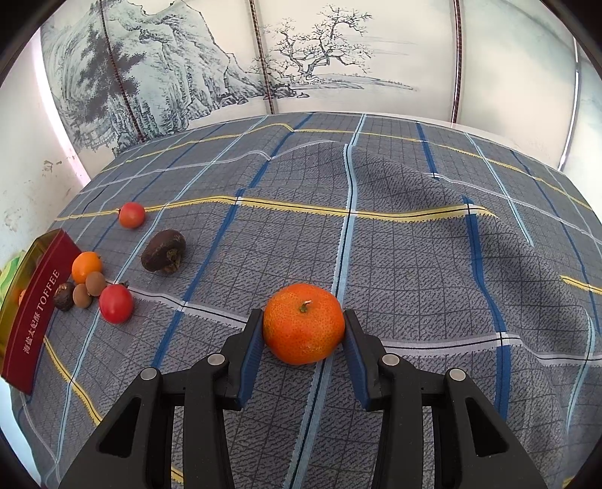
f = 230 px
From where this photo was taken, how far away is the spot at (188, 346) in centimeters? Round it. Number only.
13

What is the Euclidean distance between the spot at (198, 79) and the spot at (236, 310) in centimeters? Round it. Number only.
68

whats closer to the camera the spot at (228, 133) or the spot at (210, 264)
spot at (210, 264)

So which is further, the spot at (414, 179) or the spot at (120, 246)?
spot at (120, 246)

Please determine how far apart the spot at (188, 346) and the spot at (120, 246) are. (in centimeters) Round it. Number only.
17

